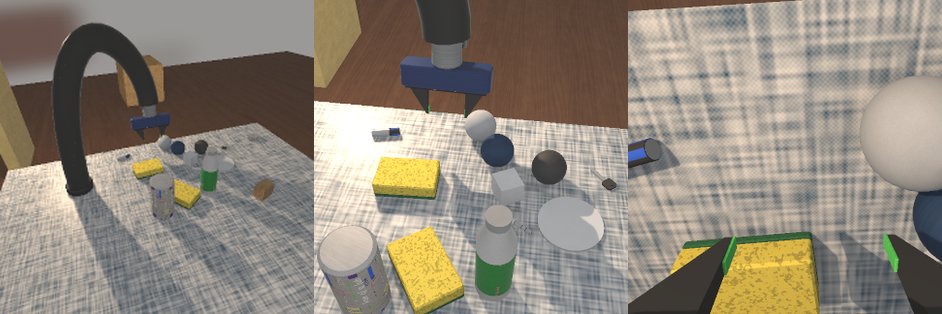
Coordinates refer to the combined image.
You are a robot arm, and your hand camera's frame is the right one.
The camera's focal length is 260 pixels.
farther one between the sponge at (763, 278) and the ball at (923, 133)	The sponge.
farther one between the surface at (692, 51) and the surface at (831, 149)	The surface at (831, 149).
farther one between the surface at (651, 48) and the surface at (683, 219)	The surface at (683, 219).
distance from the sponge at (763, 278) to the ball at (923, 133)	14.7 cm.
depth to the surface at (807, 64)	13.8 cm.
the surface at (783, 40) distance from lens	13.2 cm.
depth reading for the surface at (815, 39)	13.1 cm.
